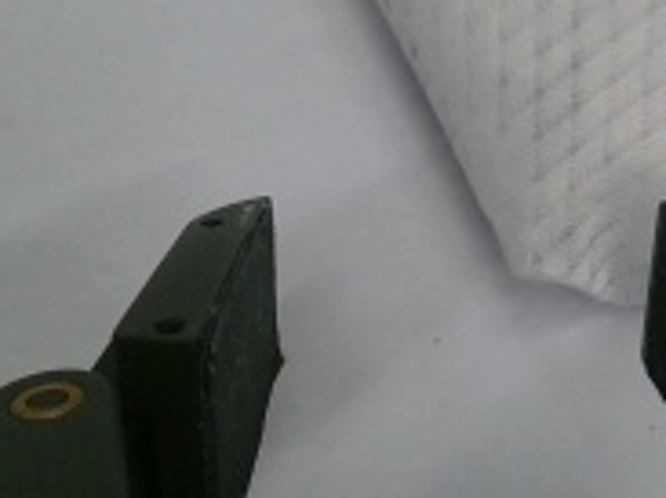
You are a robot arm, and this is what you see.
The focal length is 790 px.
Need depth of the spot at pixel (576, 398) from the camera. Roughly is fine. 15 cm
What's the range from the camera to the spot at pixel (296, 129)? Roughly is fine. 15 cm
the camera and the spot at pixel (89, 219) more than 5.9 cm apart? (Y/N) Y
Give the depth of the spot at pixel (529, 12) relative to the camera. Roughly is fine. 14 cm
